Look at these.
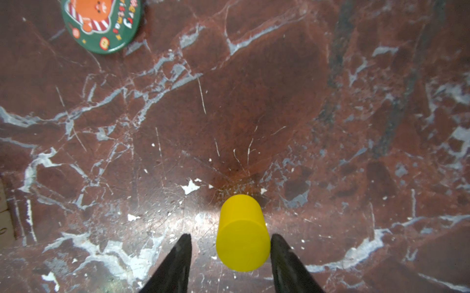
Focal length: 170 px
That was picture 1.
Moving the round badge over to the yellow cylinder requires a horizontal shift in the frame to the right.
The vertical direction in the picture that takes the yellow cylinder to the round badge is up.
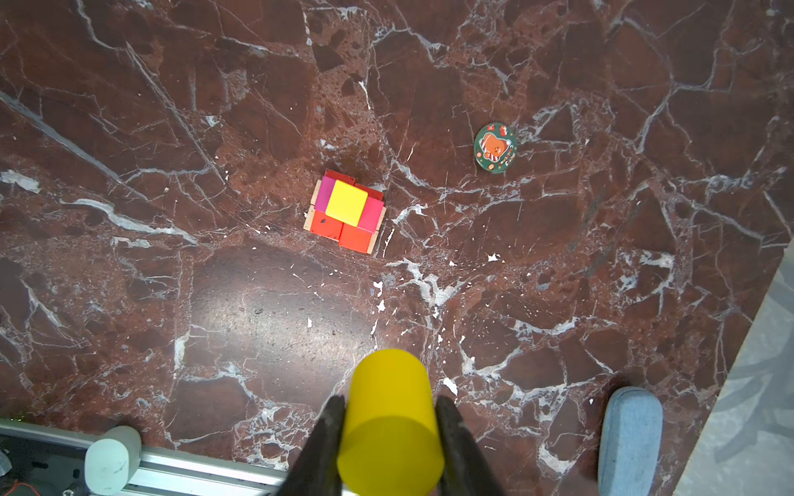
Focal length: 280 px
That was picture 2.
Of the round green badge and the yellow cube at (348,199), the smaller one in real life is the yellow cube.
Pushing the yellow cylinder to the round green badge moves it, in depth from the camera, farther
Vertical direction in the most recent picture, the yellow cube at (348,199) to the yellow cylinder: down.
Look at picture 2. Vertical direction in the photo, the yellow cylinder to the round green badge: up.
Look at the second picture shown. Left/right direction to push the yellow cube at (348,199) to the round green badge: right.
